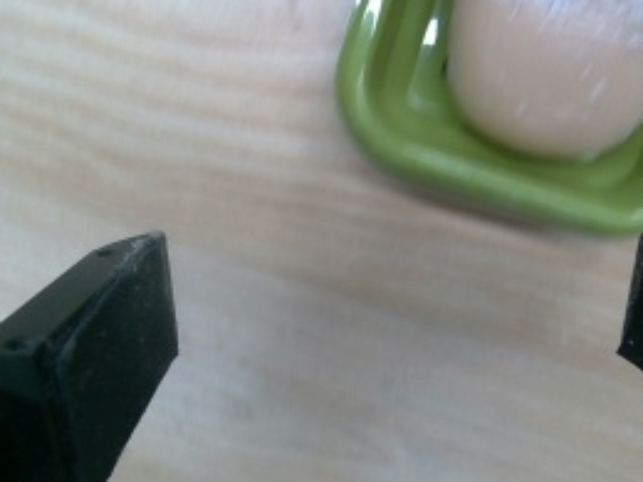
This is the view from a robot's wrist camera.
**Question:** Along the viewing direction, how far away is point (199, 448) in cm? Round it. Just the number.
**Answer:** 18

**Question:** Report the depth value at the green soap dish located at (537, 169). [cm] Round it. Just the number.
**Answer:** 13

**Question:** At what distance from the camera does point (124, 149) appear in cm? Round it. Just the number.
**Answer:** 16

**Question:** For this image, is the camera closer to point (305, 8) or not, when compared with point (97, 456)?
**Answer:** No.

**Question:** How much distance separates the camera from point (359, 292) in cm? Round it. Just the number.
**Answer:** 16

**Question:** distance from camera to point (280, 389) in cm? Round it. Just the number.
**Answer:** 18

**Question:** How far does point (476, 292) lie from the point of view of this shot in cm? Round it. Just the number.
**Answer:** 16

